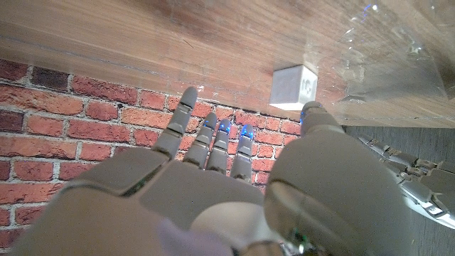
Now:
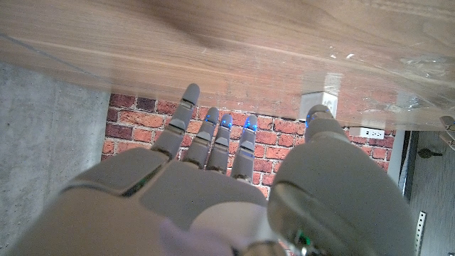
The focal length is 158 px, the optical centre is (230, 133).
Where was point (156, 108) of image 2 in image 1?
[71, 86]
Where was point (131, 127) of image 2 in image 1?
[21, 113]
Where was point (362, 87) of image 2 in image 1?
[360, 61]
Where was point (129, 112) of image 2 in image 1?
[16, 89]
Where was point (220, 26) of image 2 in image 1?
out of view
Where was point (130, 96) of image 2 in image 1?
[18, 63]
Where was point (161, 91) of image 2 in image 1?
[68, 54]
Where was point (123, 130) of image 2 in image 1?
[4, 117]
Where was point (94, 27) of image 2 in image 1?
out of view
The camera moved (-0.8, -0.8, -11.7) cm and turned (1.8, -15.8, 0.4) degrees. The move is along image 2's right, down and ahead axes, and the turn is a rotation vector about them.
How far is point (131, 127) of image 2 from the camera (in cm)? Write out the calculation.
Match in image 1: (21, 113)
Lens distortion: small
With the camera's turn undone = (21, 113) rotated by (-1.8, 15.8, -0.4) degrees = (111, 123)
Shift in x = 111 - 131 = -20 px
Pixels from centre = 111 - 230 = -119 px
Depth = (focal length * move right - pixels from centre * move ahead) / shift = (158 * (-0.8) - (-119) * (-11.7)) / (-20) = (-126.4 - 1392.3) / (-20) = -1518.7 / (-20) = 75.9 cm
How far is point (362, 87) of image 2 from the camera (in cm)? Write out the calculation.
Match in image 1: (360, 61)
Lens distortion: small, but non-square pixels can throw off triangulation
Estimated depth: about 27.2 cm
